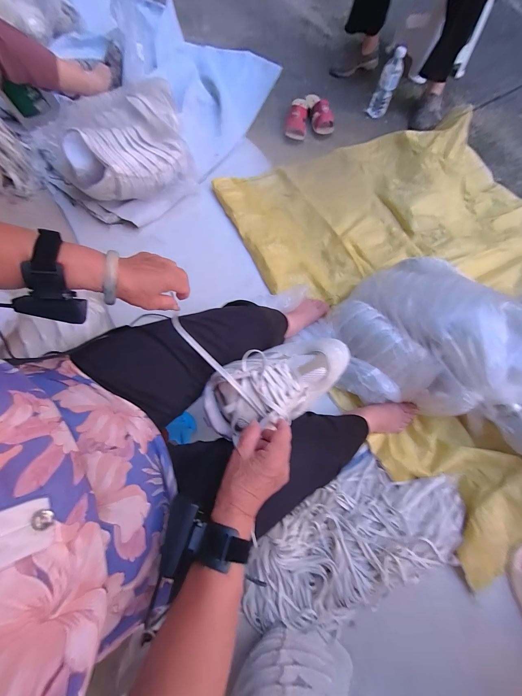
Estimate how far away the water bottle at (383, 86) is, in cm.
110.9
